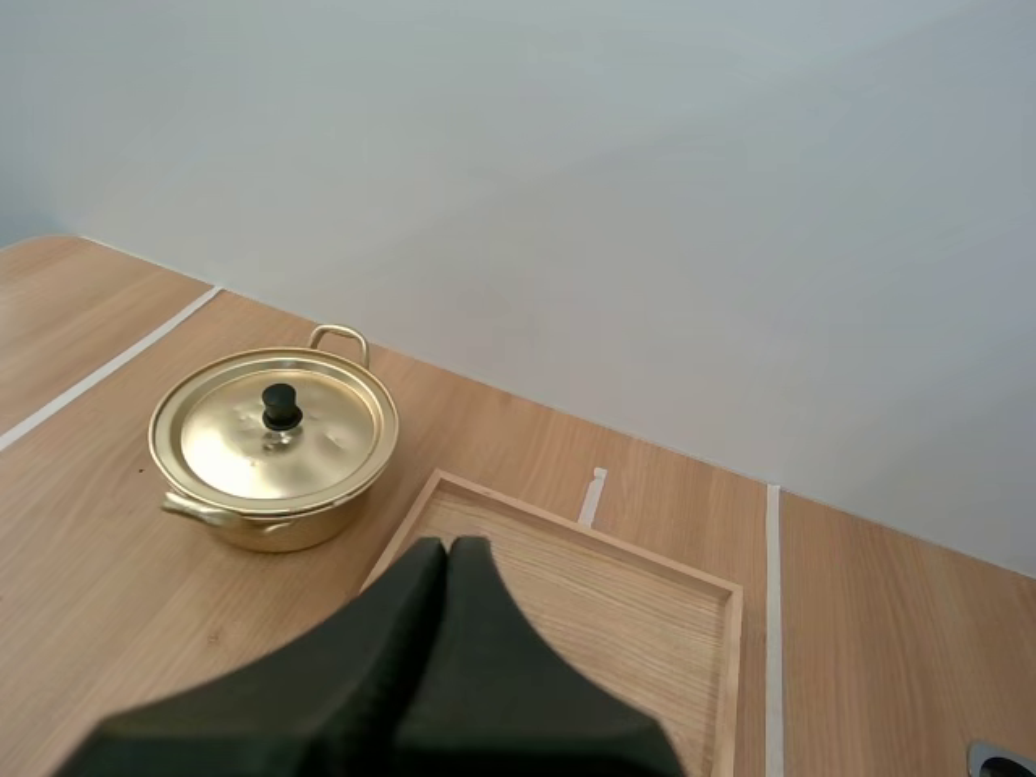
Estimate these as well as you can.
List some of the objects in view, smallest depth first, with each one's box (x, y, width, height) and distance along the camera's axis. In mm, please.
- gold pot with lid: [149, 325, 251, 227], 429 mm
- wooden tray: [364, 471, 379, 306], 452 mm

